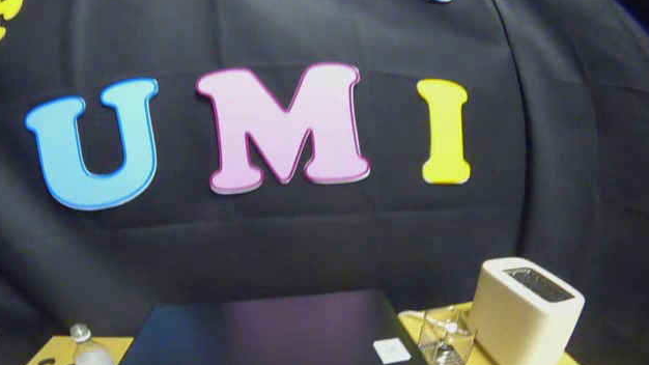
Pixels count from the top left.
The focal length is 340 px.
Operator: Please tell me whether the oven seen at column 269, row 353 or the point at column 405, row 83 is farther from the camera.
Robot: The point at column 405, row 83.
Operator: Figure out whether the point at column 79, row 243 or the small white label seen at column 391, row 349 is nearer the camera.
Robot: The small white label seen at column 391, row 349.
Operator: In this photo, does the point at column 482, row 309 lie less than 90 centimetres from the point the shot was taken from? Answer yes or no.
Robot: Yes.
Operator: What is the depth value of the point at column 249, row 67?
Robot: Approximately 69.6 centimetres.
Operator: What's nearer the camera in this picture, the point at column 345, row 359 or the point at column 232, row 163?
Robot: The point at column 345, row 359.
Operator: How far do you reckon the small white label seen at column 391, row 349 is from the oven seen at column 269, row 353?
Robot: Approximately 12.4 centimetres.
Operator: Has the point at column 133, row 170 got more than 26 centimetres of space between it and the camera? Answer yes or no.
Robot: Yes.
